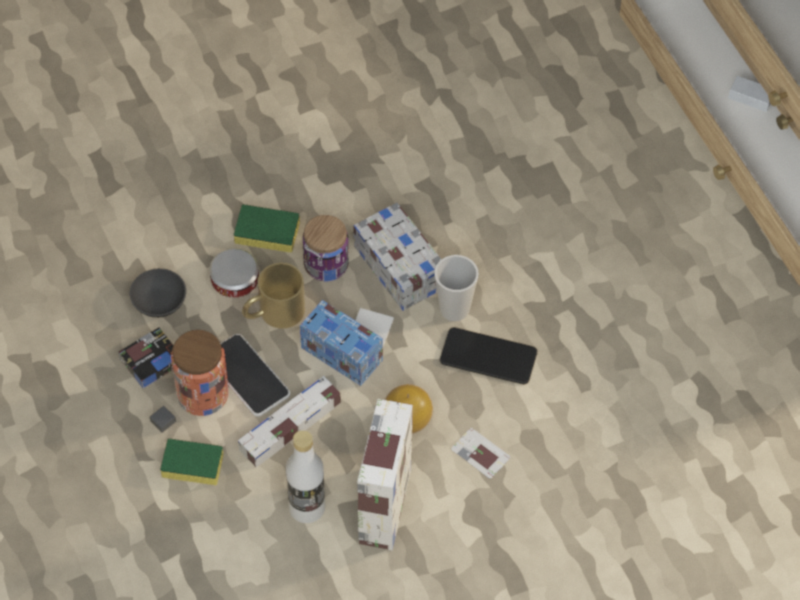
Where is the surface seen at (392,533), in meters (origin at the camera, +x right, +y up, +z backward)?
(-0.012, -0.373, -3.654)

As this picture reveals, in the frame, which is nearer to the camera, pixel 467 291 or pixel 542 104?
pixel 467 291

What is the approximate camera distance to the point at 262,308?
12.822 feet

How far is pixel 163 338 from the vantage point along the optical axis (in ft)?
12.753

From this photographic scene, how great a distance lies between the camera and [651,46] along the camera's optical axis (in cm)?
408.8

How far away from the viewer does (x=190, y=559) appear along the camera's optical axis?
3.696 m

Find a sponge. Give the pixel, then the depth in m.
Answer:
[266,228], 4.006 m

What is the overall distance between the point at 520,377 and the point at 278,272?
0.452 m

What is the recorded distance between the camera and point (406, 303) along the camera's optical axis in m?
3.936

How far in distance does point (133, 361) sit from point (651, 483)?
0.893 meters

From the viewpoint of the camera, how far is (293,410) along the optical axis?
3.802 m

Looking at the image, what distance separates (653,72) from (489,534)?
1004 millimetres

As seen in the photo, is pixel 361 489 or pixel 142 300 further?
pixel 142 300

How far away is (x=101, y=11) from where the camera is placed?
4.301 m

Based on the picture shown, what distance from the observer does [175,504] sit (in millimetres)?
3749

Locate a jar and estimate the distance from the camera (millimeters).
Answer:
[199, 373], 3719 millimeters

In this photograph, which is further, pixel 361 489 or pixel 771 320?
pixel 771 320

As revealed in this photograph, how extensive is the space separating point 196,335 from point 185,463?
21.2 centimetres

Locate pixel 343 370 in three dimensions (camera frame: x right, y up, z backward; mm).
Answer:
(-96, -119, -3867)
